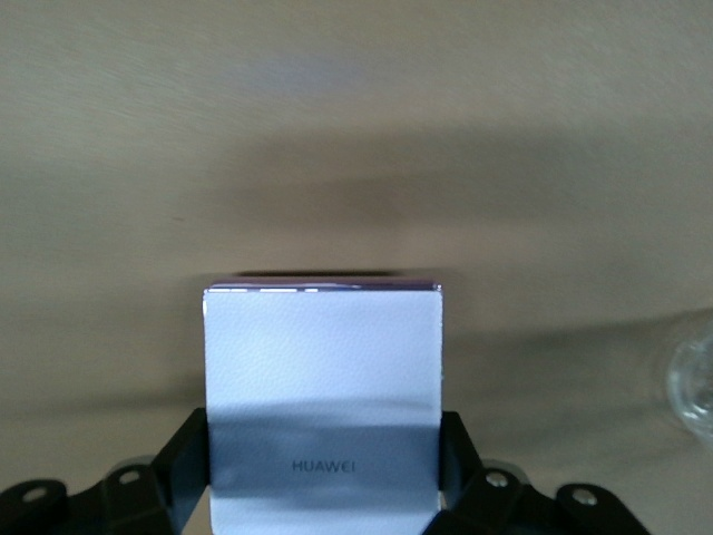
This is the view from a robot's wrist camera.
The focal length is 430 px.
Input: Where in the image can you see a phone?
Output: (324, 390)
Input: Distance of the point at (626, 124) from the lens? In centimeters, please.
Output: 14.6
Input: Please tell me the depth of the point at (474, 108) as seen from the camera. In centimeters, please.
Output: 14.1
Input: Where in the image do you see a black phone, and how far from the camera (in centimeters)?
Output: not in the image
